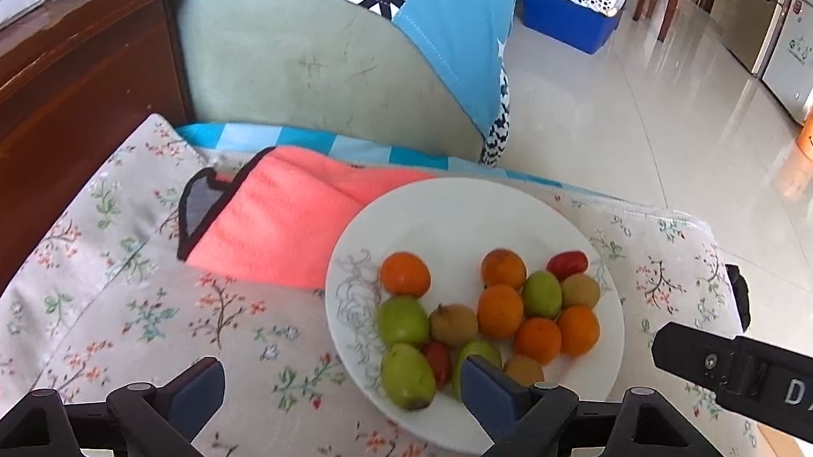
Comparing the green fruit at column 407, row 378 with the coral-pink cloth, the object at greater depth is the coral-pink cloth.
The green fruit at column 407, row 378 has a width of 3 centimeters.
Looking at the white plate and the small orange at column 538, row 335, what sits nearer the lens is the small orange.
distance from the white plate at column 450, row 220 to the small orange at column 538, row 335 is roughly 11 centimeters
